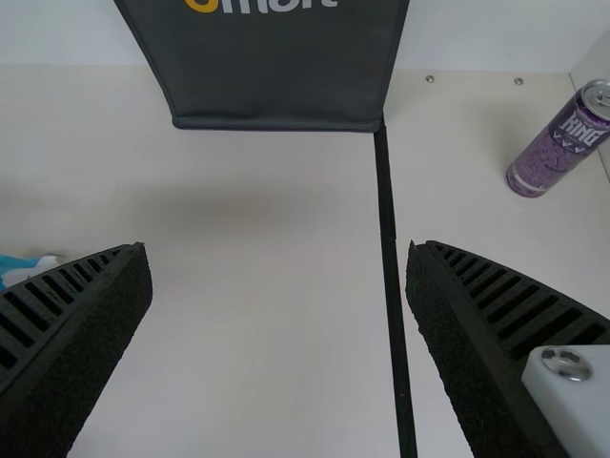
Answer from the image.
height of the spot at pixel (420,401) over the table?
0.0 centimetres
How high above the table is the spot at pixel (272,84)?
8.1 centimetres
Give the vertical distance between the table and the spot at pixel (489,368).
36.3 centimetres
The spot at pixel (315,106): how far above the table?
4.4 centimetres
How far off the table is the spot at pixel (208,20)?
16.9 centimetres
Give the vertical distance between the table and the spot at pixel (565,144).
10.9 centimetres
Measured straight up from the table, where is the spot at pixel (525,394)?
36.8 centimetres
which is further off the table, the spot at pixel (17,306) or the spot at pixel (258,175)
the spot at pixel (17,306)
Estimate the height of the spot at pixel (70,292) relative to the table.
35.0 centimetres
